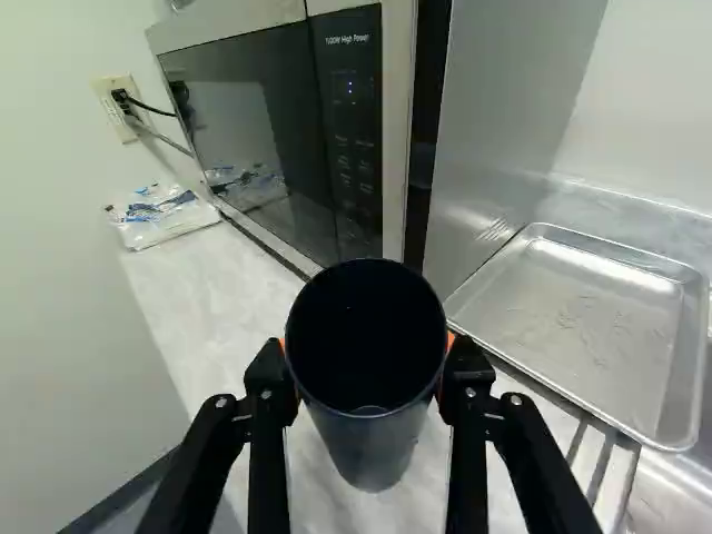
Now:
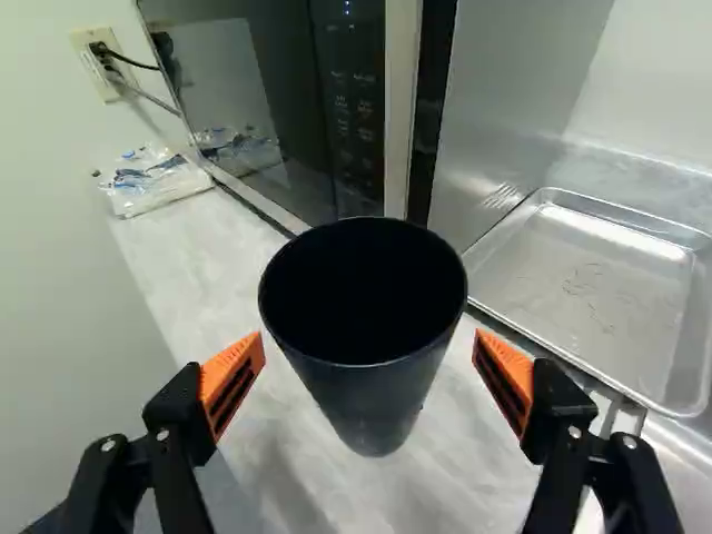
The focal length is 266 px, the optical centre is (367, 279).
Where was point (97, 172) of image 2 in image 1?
[110, 207]
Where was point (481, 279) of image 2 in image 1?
[476, 312]
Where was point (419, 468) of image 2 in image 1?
[419, 507]
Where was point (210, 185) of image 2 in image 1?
[218, 219]
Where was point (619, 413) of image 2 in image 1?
[614, 447]
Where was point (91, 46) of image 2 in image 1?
[113, 92]
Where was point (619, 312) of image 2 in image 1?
[611, 344]
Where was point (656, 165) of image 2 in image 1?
[639, 202]
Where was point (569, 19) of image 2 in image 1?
[546, 81]
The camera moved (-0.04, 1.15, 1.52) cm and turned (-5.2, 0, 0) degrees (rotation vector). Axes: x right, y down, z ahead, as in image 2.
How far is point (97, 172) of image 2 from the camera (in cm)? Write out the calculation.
Match in image 1: (110, 207)
Lens distortion: too large to triangulate
Depth by eye ≈ 51.3 cm
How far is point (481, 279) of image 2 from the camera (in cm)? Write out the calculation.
Match in image 1: (476, 312)
Lens distortion: small
Corrected for the turn = (476, 312) rotated by (5.2, 0, 0) degrees = (475, 288)
Parallax in y = 288 − 279 = 9 px, too small to triangulate
Depth by eye ≈ 33.4 cm
